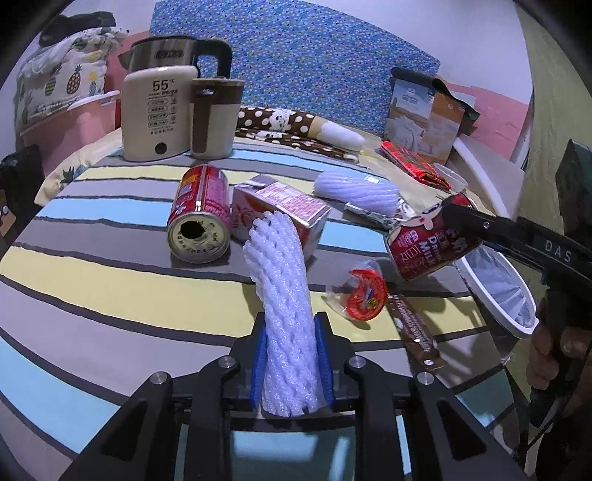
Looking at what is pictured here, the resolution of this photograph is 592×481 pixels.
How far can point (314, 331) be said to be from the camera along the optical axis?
105 millimetres

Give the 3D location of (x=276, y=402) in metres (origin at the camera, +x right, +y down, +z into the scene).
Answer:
(-0.007, 0.060, 0.083)

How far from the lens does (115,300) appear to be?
12.6cm

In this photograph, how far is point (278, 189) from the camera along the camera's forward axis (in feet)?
0.565

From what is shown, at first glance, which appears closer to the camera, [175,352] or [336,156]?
[175,352]

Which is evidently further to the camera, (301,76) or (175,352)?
(301,76)

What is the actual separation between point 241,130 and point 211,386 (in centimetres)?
78.9

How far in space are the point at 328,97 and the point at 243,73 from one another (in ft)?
1.802

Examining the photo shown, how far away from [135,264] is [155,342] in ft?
0.240

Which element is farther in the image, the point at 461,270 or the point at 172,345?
the point at 461,270

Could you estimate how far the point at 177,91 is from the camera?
0.244 m

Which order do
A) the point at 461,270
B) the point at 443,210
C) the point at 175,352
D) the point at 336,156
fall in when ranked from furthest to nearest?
the point at 336,156 → the point at 461,270 → the point at 443,210 → the point at 175,352

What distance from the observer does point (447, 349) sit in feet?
0.515

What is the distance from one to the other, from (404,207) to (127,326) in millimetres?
311

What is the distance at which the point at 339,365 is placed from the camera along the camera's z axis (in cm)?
7.8

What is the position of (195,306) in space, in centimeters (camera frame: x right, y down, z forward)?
(-6.7, 3.2, 14.3)

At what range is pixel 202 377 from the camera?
0.067 m

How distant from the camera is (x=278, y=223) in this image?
0.430ft

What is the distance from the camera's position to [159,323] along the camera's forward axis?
126 millimetres

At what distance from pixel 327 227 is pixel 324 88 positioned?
53.39 inches

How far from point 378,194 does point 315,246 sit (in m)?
0.120

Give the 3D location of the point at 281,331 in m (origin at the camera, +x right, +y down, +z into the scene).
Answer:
(-0.005, 0.032, 0.098)

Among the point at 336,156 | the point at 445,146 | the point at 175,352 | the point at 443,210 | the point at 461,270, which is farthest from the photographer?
the point at 445,146
